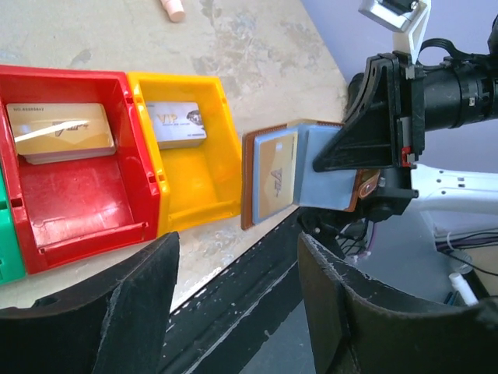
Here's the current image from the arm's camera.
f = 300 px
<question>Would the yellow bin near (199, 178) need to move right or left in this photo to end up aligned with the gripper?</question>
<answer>Right.</answer>
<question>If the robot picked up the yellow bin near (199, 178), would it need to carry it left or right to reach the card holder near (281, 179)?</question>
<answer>Right.</answer>
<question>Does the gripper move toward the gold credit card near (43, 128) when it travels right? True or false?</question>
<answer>False.</answer>
